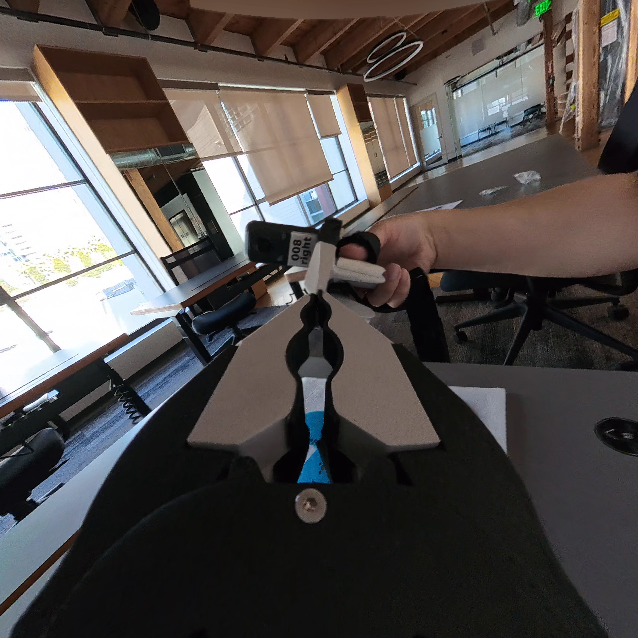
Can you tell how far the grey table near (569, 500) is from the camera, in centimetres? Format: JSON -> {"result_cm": 18.9}
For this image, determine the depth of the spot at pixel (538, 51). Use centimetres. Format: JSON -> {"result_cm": 499.4}
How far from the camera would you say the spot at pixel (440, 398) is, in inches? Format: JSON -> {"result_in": 3.0}
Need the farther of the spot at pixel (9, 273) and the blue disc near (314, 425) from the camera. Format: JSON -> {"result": "spot at pixel (9, 273)"}
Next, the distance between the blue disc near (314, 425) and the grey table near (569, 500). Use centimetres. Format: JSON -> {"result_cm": 23.8}
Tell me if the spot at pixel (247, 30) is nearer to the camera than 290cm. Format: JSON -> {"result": false}
